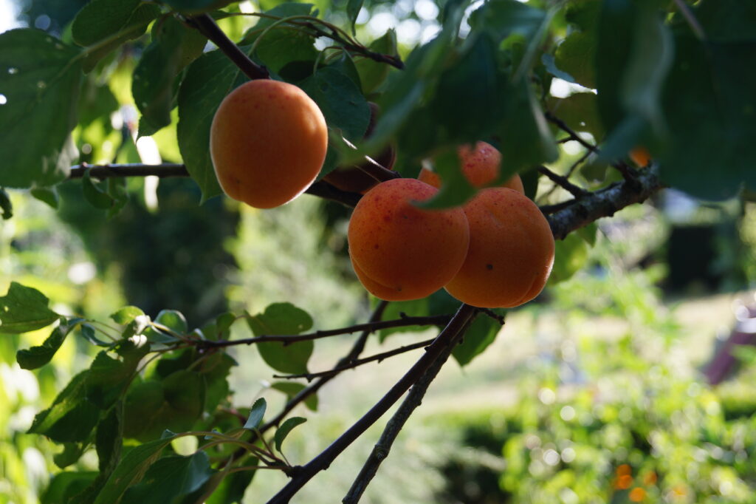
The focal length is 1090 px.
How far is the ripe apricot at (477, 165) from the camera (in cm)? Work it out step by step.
Edges: (417, 178), (522, 184)
Actual size ≈ 4.5 cm
Size in pixels = √((522 − 417)² + (184 − 178)²) = 105 px
Distance = focal length × actual size / size in pixels = 1090 × 4.5 / 105 = 46.7 cm
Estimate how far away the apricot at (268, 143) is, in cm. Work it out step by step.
Edges: (268, 78), (268, 209)
Actual size ≈ 5.1 cm
Size in pixels = 209 − 78 = 131 px
Distance = focal length × actual size / size in pixels = 1090 × 5.1 / 131 = 42.4 cm
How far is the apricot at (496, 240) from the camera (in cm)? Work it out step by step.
Edges: (500, 187), (500, 308)
Actual size ≈ 5.0 cm
Size in pixels = 308 − 187 = 121 px
Distance = focal length × actual size / size in pixels = 1090 × 5.0 / 121 = 45.0 cm
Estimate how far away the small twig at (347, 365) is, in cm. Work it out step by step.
Edges: (275, 378), (434, 341)
Actual size ≈ 7.1 cm
Size in pixels = √((434 − 275)² + (378 − 341)²) = 163 px
Distance = focal length × actual size / size in pixels = 1090 × 7.1 / 163 = 47.5 cm
